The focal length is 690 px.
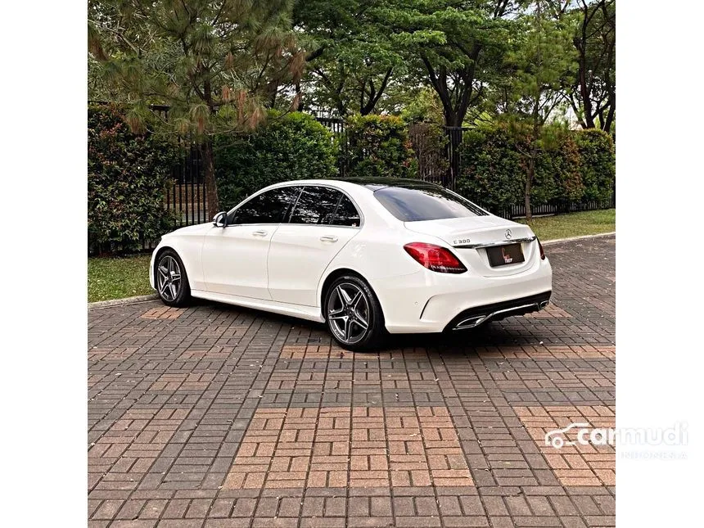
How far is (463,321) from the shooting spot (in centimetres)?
599

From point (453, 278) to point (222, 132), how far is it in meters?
7.50

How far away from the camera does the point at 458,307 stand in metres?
5.91

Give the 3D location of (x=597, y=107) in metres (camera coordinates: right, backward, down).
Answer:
(12.97, -36.75, -8.27)

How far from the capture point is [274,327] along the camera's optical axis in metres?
7.68

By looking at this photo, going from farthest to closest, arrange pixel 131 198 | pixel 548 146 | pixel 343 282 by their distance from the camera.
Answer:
pixel 548 146
pixel 131 198
pixel 343 282

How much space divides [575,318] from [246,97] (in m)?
6.75

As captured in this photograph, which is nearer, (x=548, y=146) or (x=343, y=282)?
(x=343, y=282)

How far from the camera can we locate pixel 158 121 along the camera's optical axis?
41.0ft

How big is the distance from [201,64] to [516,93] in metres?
8.86

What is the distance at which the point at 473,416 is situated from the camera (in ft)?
15.7

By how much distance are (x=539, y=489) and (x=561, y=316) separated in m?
4.59

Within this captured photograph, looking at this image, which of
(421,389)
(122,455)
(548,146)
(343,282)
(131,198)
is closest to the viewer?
(122,455)

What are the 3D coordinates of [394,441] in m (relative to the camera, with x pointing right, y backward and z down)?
(0.26, -4.33, 1.11)

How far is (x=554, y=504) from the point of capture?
3453 millimetres

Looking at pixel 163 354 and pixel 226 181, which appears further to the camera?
pixel 226 181

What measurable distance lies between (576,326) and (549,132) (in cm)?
1172

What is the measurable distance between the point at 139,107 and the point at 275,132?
10.7 ft

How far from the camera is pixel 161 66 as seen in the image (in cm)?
1196

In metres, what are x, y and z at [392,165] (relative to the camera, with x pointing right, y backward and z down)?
(0.97, -16.58, -2.34)

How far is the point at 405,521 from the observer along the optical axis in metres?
3.30

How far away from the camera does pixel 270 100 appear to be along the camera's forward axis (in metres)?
13.1

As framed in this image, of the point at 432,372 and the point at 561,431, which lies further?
the point at 432,372
